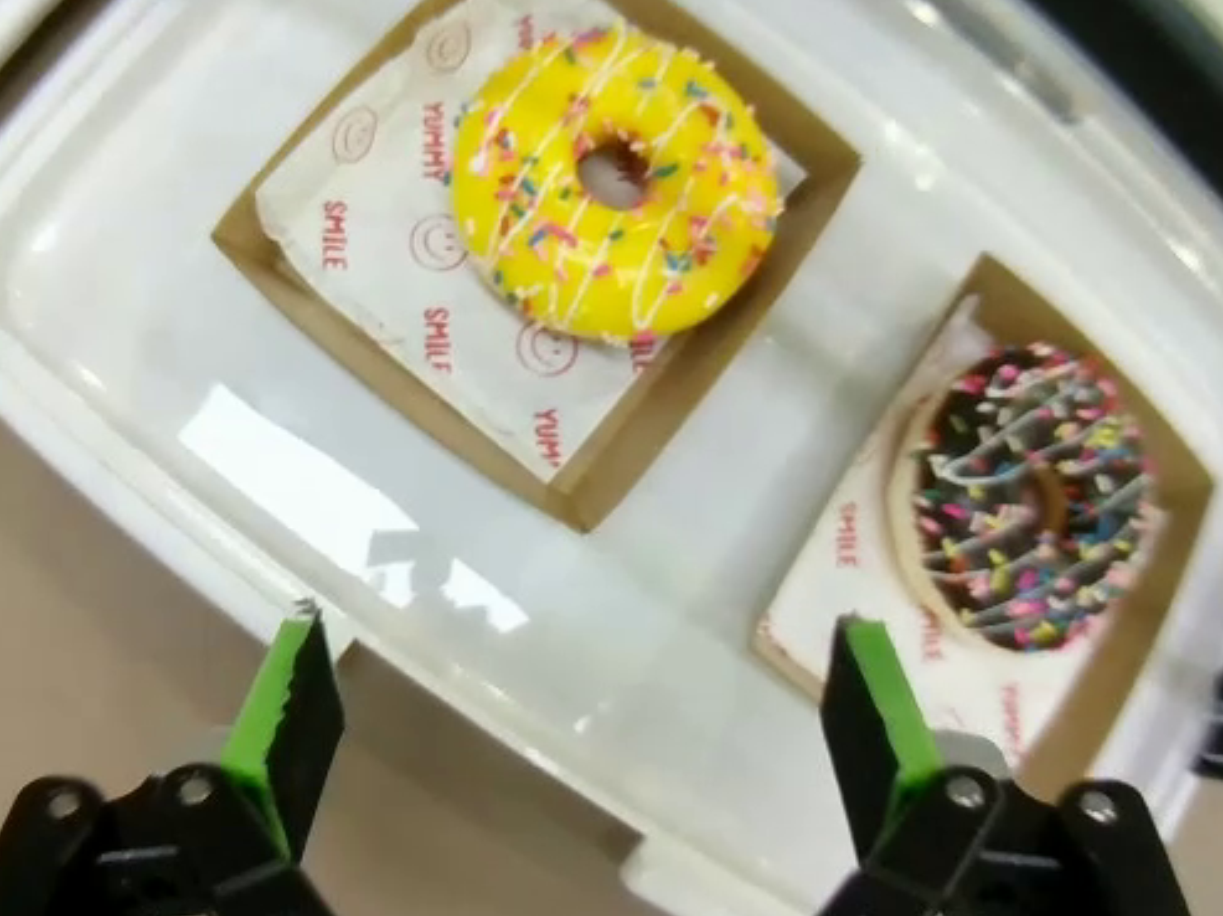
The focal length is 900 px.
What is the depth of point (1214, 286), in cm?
30.0
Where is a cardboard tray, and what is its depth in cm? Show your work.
Pixel: (623, 445)
Opposite edges: (387, 401), (694, 17)
Apparent size = √((694 - 387)² + (401 - 17)²) = 492 px
Real size ≈ 14.8 cm
Distance from the camera = focal length · real size / apparent size = 900 · 14.8 / 492 = 27.1 cm
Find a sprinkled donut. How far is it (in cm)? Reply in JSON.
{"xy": [1020, 500], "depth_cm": 23.5}
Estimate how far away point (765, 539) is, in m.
0.266
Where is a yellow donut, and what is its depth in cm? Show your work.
Pixel: (591, 269)
Opposite edges: (504, 67), (720, 307)
Apparent size = √((720 - 504)² + (307 - 67)²) = 323 px
Real size ≈ 9.1 cm
Distance from the camera = focal length · real size / apparent size = 900 · 9.1 / 323 = 25.4 cm
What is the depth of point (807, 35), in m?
0.296
